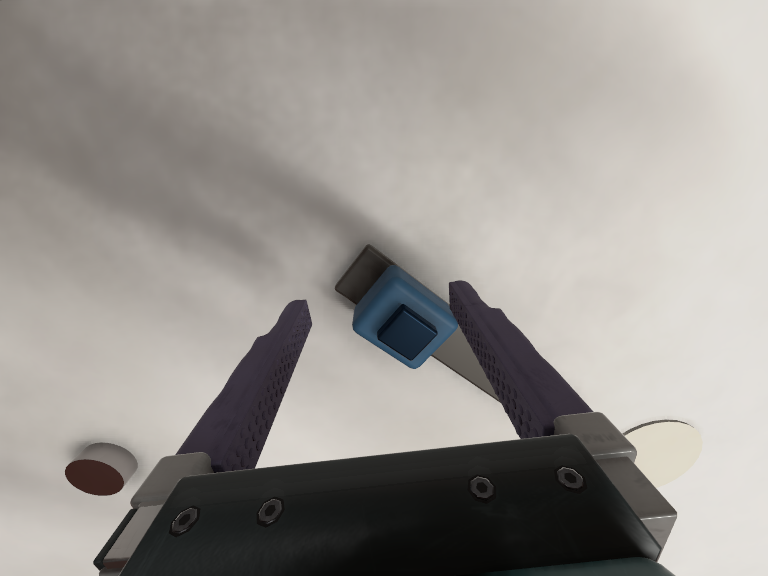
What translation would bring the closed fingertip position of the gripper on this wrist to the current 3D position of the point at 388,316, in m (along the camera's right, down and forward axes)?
(0.006, 0.010, 0.022)

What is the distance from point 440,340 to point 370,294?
5.8 cm

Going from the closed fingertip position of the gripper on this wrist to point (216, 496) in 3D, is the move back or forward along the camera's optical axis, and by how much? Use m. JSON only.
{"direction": "back", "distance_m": 0.114}

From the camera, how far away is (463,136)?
0.635ft

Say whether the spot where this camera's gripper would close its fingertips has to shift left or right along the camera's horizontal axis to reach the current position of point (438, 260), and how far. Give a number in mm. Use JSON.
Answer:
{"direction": "right", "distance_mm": 45}

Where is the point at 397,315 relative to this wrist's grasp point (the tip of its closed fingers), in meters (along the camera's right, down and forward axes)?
(0.011, 0.008, 0.012)

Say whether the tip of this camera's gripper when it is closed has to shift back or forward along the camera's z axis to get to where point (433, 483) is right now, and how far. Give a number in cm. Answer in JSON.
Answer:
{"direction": "back", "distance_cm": 11.6}

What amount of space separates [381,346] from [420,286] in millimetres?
50

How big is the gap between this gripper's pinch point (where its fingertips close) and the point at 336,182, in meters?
0.094

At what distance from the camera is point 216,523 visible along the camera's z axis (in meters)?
0.050

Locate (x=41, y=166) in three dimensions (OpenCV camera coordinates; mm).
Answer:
(-227, -81, 192)

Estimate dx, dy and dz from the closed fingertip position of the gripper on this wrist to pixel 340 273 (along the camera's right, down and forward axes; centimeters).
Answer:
(-3.1, -2.0, 5.9)

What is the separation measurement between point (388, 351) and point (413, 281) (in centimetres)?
5.2

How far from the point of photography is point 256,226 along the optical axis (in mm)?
212

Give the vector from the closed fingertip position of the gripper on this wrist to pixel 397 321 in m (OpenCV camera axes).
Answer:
(0.011, 0.012, 0.013)

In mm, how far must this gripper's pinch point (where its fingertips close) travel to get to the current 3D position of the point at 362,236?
70

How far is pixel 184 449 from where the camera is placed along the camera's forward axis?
77mm

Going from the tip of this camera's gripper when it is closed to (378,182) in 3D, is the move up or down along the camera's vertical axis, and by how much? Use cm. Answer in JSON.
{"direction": "up", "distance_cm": 8.3}

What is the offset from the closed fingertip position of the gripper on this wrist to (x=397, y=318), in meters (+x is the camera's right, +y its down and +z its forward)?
(0.011, 0.010, 0.012)

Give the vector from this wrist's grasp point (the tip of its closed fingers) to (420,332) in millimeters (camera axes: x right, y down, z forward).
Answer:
(26, 19, 16)
